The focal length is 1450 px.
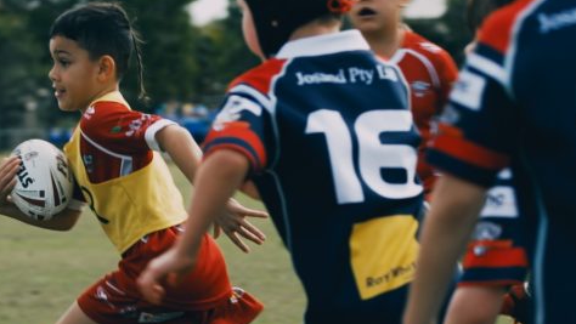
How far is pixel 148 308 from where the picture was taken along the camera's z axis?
5.58 meters

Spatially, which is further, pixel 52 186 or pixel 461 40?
pixel 461 40

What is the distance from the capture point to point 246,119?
11.6 ft

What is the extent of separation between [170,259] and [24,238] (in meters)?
14.3

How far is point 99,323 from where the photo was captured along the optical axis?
570 centimetres

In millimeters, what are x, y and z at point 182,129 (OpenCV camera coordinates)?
(-374, -116, 5162)

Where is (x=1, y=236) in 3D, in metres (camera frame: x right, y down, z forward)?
(-3.50, 0.91, 17.74)

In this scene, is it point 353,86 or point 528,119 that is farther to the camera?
point 353,86

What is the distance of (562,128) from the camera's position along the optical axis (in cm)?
272

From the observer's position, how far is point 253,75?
12.1 feet

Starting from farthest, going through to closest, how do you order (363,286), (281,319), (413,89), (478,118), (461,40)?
(461,40) → (281,319) → (413,89) → (363,286) → (478,118)

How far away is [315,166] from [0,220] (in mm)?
17364

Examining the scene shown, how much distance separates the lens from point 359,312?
3592 mm

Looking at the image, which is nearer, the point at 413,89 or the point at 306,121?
the point at 306,121

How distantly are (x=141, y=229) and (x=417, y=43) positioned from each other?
51.2 inches

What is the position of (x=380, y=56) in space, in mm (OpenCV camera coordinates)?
(370, -420, 5773)

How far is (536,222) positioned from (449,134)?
252 mm

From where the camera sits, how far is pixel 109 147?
217 inches

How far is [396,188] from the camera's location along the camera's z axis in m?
3.71

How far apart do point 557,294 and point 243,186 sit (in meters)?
1.37

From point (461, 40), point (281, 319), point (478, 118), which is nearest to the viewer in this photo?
point (478, 118)

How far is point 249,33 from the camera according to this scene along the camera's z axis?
12.6 ft

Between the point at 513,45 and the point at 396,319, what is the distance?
107cm
